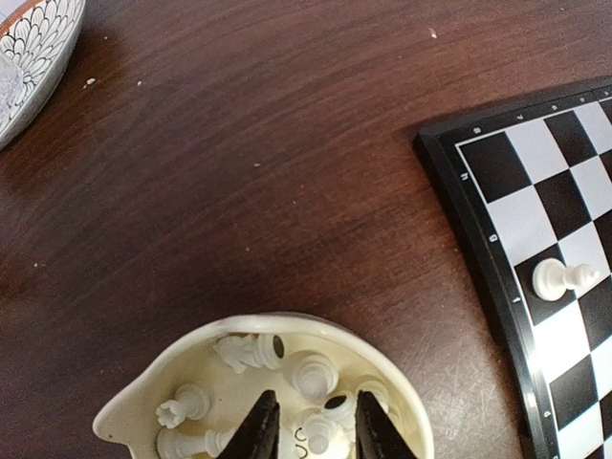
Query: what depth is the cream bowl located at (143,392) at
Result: About 10.6 cm
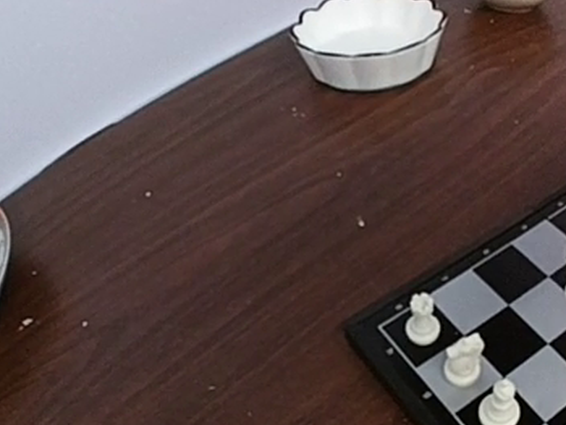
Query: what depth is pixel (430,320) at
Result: About 26.8 cm
